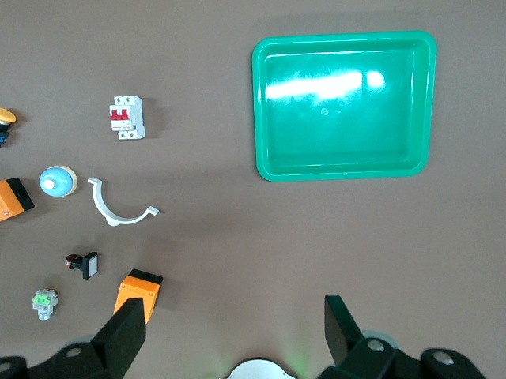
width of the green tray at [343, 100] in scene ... 33 centimetres
